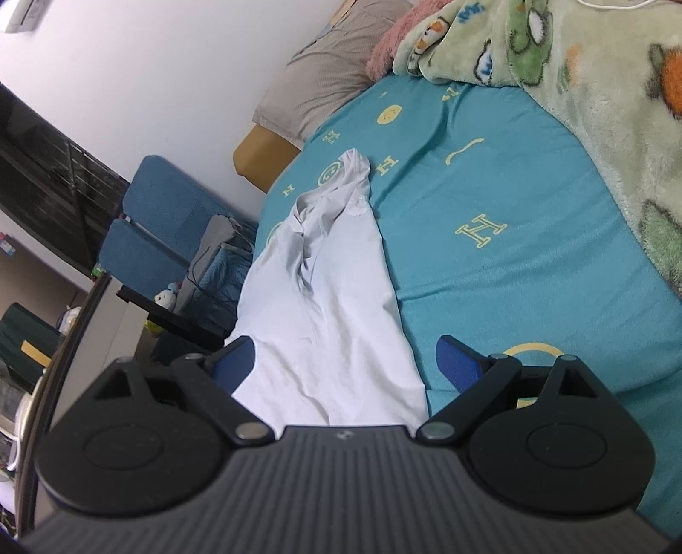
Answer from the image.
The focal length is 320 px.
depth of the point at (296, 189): 85.4 centimeters
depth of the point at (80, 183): 125.1 centimeters
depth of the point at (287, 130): 101.6 centimeters
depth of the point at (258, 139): 111.5 centimeters
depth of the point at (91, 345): 60.7 centimeters
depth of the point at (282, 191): 95.1 centimeters
